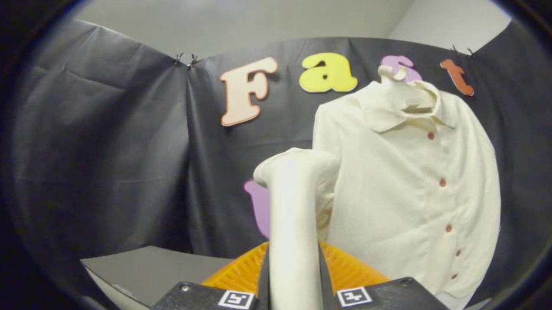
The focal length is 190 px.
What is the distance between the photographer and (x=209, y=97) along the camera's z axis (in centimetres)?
78.5

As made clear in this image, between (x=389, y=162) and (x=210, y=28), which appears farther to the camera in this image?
(x=210, y=28)

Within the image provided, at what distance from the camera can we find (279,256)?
4.07 inches

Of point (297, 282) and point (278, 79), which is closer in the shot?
point (297, 282)

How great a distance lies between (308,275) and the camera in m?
0.091

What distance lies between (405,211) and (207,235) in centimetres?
63.9

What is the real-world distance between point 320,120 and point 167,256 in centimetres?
57.6

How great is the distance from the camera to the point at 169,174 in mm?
614

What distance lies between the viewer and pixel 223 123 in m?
0.738

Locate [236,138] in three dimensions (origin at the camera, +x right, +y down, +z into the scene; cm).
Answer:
(-15.2, -7.2, 71.7)

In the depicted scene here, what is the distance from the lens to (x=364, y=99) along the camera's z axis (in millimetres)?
320

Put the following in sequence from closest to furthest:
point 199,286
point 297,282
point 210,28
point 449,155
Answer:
point 199,286 → point 297,282 → point 449,155 → point 210,28

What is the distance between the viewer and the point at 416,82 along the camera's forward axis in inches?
13.35

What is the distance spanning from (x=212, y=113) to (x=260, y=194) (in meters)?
0.429

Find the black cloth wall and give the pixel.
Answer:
[111,149]

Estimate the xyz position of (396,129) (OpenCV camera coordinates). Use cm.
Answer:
(20.8, -5.3, 28.7)

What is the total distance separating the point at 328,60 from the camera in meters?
0.729

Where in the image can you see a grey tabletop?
(146, 272)

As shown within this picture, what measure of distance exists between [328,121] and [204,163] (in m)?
0.544
